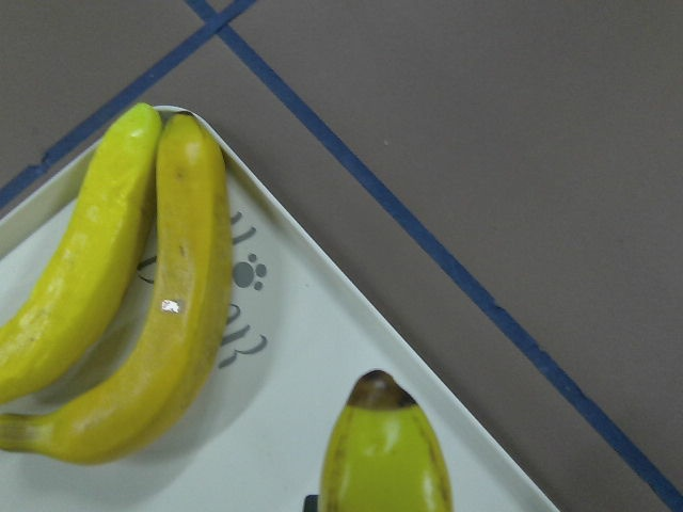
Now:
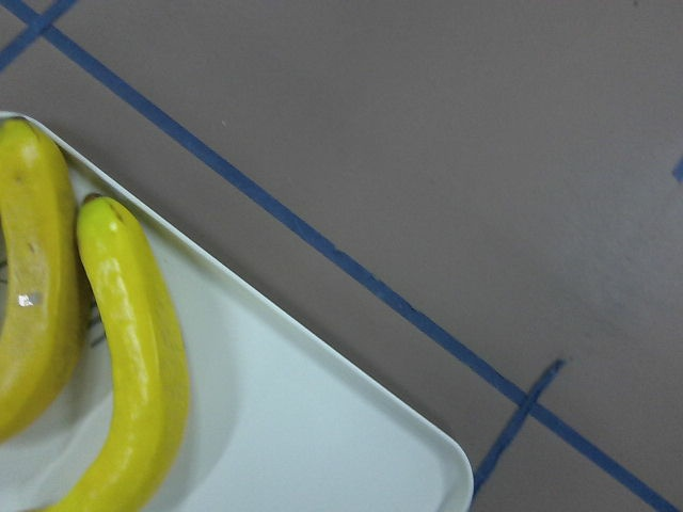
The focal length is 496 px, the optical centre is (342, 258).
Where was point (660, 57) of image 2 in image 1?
out of view
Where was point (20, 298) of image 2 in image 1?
[163, 303]
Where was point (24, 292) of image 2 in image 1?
[167, 298]
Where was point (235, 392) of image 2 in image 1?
hidden
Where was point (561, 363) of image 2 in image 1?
out of view
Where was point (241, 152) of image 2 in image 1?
[403, 176]
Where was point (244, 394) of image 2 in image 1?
hidden
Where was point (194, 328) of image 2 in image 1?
[327, 362]
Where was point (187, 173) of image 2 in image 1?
[342, 192]
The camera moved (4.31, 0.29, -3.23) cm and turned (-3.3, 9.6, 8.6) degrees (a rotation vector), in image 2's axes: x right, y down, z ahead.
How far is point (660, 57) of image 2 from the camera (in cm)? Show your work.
Match in image 1: out of view, so can't triangulate
Depth ≈ 37.8 cm
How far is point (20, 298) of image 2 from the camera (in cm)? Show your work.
Match in image 1: (163, 303)
Lens distortion: small
Corrected for the turn = (163, 303) rotated by (3.3, -9.6, -8.6) degrees = (71, 311)
Shift in x = 71 - 20 = 51 px
Pixels from centre = 71 - 342 = -271 px
Depth = (focal length × move right - pixels from centre × move ahead) / shift = (496 × 4.31 - (-271) × (-3.23)) / 51 = (2137.76 - 875.33) / 51 = 1262.43 / 51 = 24.8 cm
